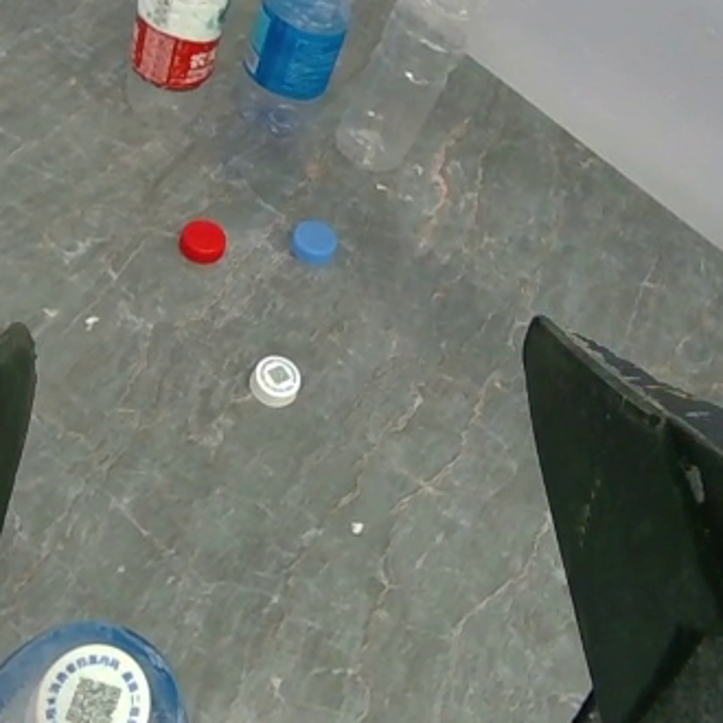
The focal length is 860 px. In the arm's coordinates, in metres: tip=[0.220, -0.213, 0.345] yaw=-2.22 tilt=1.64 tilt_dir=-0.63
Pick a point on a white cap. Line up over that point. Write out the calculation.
White cap: pixel (88, 710)
Where the gripper would land: (148, 650)
Offset right in the image ≈ -0.017 m
Offset up in the image ≈ -0.028 m
Image right, in the arm's axes = (cos(yaw), sin(yaw)) = (cos(-2.22), sin(-2.22)) = (-0.605, -0.797)
Image up, in the arm's axes = (-sin(yaw), cos(yaw)) = (0.797, -0.605)
Move = offset right × image right + offset up × image up = -0.017 × (-0.605, -0.797) + (-0.028) × (0.797, -0.605) = (-0.012, 0.030) m
Goal = tip + move = (0.220, -0.213) + (-0.012, 0.030) = (0.208, -0.183) m
Length of the move = √((-0.012)² + 0.030²) = 0.032 m
Lined up before the move (within 0.02 m)? 0.032 ≥ 0.02, so no
